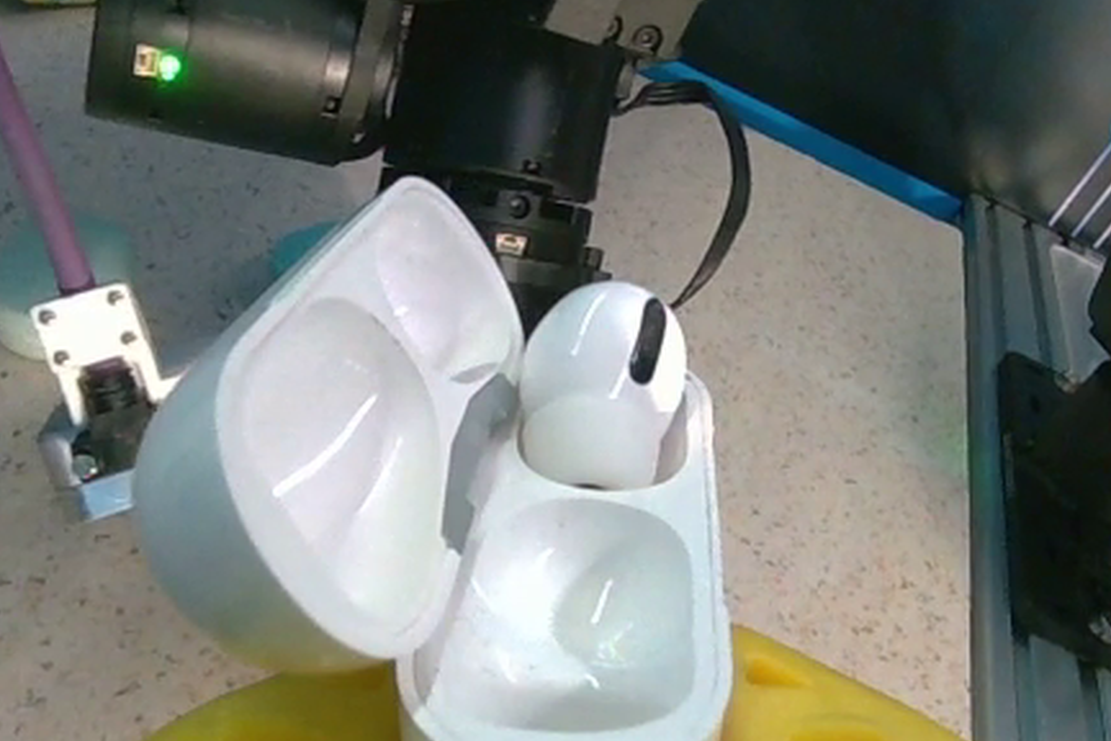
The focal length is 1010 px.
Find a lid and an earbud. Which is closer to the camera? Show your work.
Lid: at (294, 464), depth ~ 6.3 cm
Earbud: at (603, 374), depth ~ 8.5 cm
Comparison: 6.3 < 8.5
Answer: lid
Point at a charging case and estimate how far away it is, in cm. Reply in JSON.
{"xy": [345, 510], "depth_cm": 6.5}
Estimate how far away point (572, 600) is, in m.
0.07
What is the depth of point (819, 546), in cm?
40.4
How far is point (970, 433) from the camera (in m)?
0.50
